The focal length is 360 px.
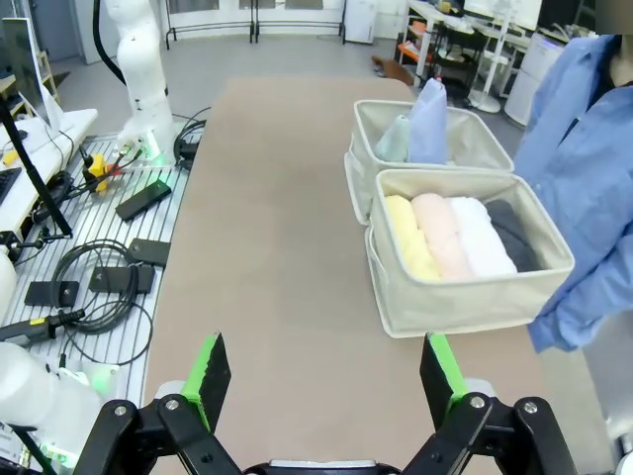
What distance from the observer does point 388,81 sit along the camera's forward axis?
1.08 meters

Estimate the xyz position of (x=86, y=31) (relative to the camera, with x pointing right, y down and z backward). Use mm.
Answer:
(-2685, -2490, -3021)

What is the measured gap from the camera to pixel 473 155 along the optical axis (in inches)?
28.40

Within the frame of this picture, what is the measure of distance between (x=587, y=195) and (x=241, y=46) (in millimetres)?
3779

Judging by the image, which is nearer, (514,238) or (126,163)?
(514,238)

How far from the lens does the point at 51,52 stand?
328.9 centimetres

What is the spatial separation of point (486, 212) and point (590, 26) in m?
4.58

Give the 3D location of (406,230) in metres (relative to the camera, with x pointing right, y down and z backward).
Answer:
(0.135, -0.023, -0.527)

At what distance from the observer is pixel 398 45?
10.281 ft

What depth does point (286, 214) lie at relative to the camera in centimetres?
65.7

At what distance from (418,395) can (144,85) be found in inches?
36.16

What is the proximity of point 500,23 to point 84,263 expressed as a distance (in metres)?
3.44

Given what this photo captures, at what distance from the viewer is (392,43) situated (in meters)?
3.77

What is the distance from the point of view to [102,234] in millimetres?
789

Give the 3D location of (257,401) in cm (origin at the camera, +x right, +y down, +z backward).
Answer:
(-7.8, 20.5, -43.7)

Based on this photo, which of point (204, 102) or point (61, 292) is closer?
point (61, 292)

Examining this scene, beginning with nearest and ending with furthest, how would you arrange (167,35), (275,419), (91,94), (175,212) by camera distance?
(275,419), (175,212), (91,94), (167,35)

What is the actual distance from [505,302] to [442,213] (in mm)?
180

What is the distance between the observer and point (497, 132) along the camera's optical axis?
269.3 centimetres

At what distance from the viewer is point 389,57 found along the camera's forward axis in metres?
3.40

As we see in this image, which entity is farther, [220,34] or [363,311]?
[220,34]

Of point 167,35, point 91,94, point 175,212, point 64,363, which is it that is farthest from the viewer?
point 167,35

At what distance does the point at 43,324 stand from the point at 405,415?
0.69 m
